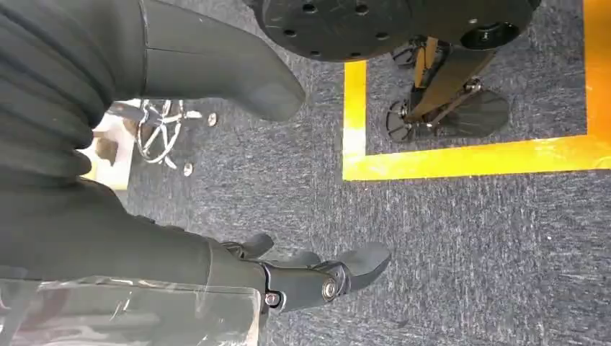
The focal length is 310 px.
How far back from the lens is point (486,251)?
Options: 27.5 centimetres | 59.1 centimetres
59.1 centimetres
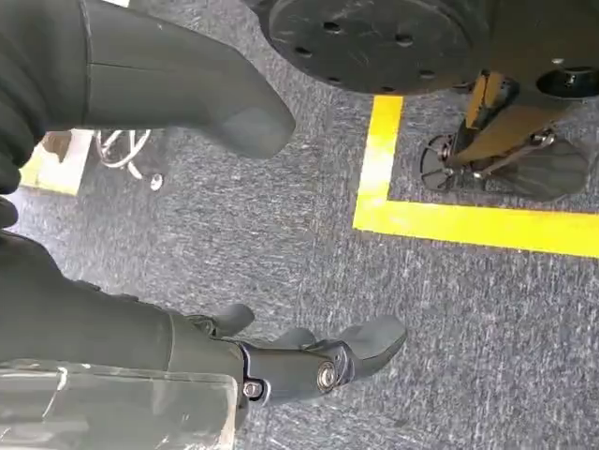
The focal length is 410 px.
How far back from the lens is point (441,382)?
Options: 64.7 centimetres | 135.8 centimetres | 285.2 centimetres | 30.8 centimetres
64.7 centimetres
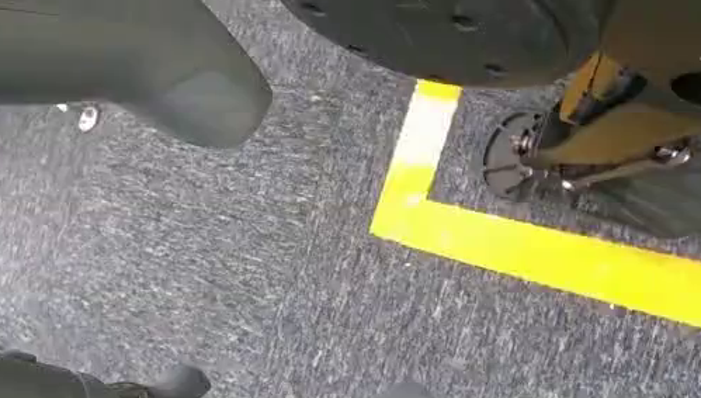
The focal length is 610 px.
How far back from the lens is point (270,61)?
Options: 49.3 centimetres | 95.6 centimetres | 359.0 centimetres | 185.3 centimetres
95.6 centimetres
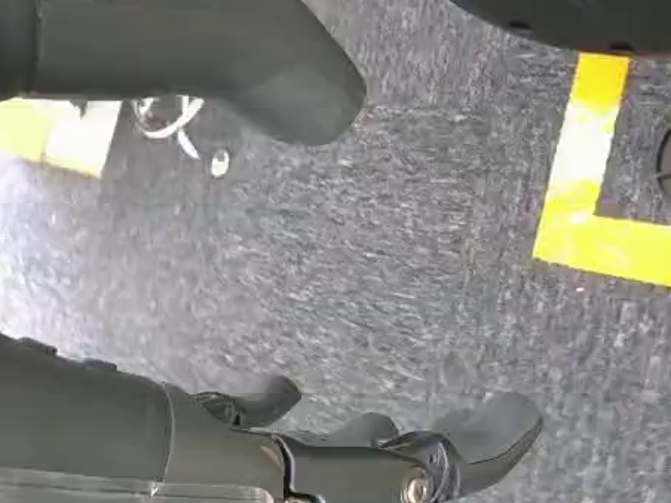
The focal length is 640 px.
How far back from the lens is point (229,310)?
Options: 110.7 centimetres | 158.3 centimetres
110.7 centimetres
